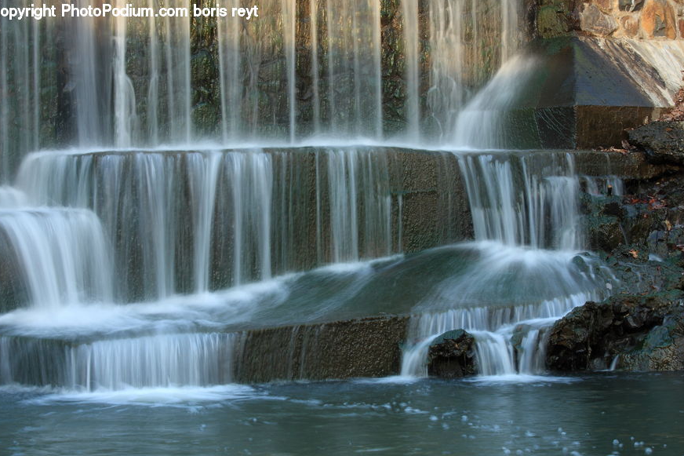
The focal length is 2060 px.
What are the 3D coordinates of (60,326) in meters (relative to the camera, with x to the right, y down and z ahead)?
(-2.36, 0.83, 17.32)

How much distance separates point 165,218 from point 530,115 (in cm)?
695

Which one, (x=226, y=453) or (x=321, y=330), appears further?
(x=321, y=330)

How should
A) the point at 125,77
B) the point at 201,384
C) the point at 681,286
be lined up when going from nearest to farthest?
the point at 201,384
the point at 681,286
the point at 125,77

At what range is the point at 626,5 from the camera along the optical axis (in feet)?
91.3

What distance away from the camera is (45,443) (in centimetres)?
1227

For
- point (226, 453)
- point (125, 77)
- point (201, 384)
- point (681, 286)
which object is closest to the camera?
point (226, 453)

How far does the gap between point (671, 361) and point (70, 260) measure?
560 centimetres

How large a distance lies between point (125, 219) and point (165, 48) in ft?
20.4

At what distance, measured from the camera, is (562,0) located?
2752 centimetres

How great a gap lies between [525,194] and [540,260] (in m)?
1.53

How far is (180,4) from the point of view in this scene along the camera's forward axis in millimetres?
25482

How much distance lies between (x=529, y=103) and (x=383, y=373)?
9325 millimetres

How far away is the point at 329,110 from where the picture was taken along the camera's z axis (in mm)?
26863

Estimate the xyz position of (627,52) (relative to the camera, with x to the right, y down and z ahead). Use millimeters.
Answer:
(3760, -2317, 27193)

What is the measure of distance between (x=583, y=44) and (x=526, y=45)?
61.2 inches

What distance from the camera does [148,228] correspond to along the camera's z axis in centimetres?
1957

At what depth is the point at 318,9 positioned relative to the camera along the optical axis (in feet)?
88.3

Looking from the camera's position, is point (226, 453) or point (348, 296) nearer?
point (226, 453)

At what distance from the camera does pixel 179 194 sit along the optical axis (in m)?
19.8

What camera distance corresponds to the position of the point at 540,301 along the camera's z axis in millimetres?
18039

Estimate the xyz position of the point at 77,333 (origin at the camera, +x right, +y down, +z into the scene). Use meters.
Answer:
(-2.13, 0.85, 16.61)
